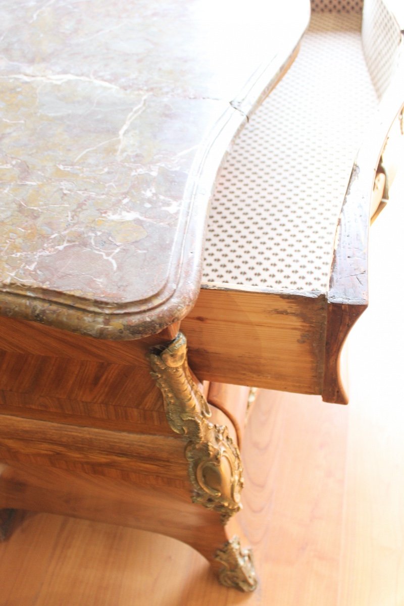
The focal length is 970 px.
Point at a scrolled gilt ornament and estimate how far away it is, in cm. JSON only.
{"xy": [199, 433], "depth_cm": 142.3}
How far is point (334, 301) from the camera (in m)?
1.34
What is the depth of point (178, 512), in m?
1.68
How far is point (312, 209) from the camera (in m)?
1.68
